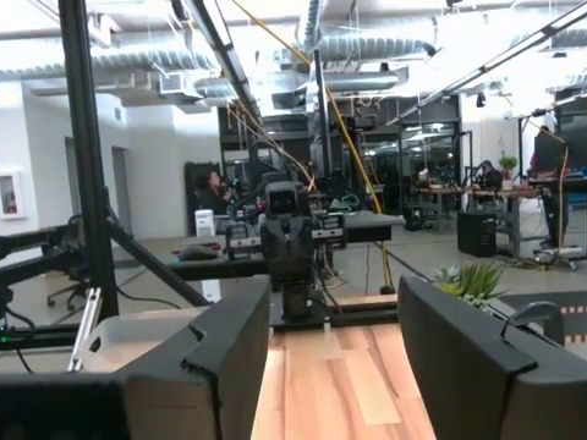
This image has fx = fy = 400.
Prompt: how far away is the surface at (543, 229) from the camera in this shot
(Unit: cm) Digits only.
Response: 445.3

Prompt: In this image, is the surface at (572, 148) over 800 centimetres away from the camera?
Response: nope

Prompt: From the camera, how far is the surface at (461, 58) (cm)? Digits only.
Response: 480.8

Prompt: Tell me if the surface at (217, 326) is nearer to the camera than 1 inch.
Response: nope

